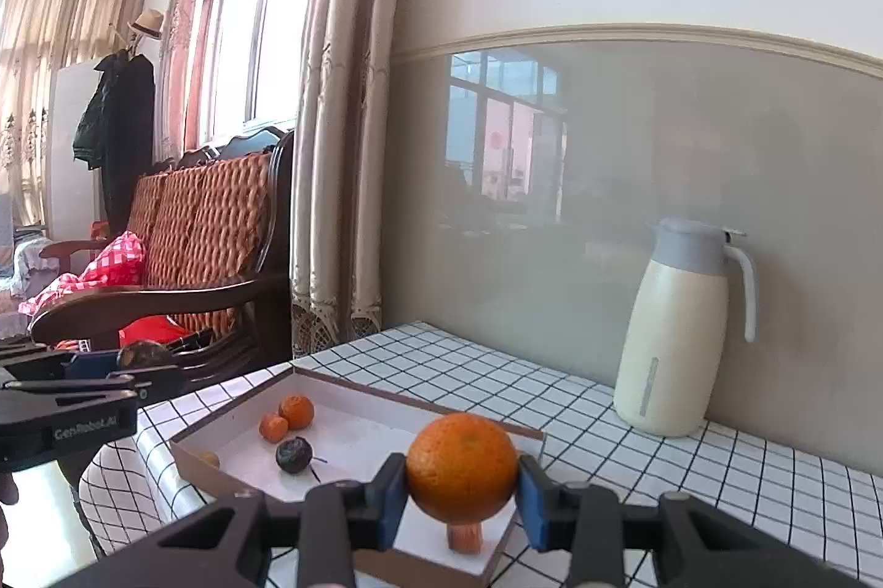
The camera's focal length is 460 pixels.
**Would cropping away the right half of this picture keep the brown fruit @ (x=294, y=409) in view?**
Yes.

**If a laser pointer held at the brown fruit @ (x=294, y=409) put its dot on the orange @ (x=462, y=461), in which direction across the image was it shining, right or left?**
Right.

